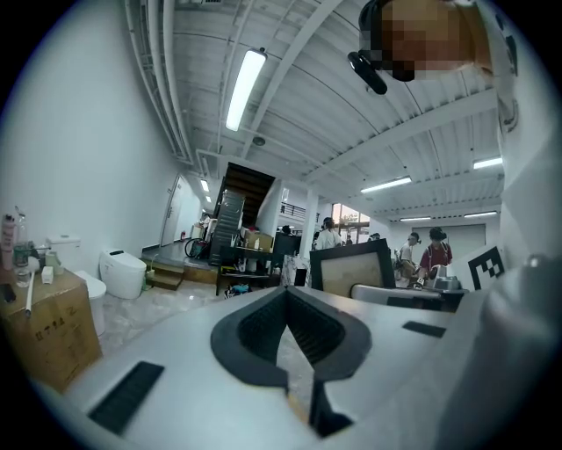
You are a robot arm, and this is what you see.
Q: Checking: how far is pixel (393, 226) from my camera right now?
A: The distance between the lens and pixel (393, 226) is 4.93 metres.
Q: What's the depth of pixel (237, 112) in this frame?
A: The scene depth at pixel (237, 112) is 1.29 metres.
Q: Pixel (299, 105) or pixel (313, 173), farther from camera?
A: Looking at pixel (299, 105) and pixel (313, 173), the one further back is pixel (313, 173).
